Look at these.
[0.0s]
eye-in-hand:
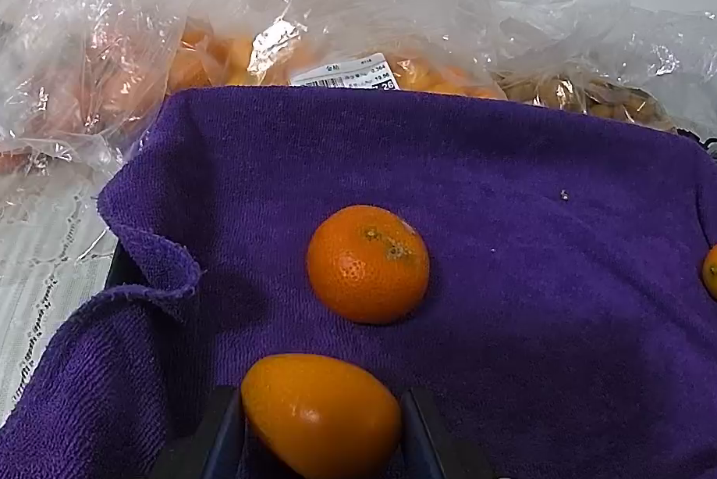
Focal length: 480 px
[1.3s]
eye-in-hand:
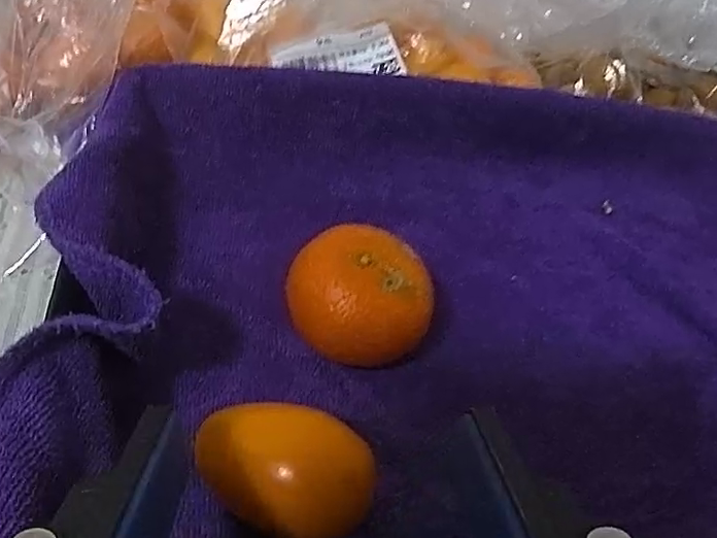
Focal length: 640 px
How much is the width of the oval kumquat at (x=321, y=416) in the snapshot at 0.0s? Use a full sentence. Edge to edge, the oval kumquat at (x=321, y=416) in the snapshot at 0.0s spans 2.9 cm.
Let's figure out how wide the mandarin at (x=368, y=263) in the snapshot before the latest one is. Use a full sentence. The breadth of the mandarin at (x=368, y=263) in the snapshot before the latest one is about 4.2 cm.
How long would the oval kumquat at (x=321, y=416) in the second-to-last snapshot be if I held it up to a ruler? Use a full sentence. The actual length of the oval kumquat at (x=321, y=416) in the second-to-last snapshot is close to 4.2 cm.
